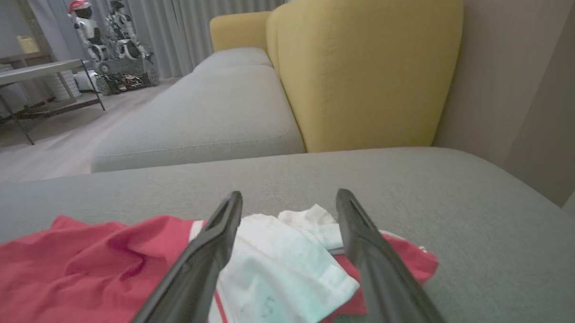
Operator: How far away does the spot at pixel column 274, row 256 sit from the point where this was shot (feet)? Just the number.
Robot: 0.6
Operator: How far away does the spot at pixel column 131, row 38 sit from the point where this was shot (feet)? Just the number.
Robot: 9.4
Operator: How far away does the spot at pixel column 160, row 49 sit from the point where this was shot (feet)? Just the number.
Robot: 10.9
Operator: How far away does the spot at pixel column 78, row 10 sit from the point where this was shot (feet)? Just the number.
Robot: 9.0
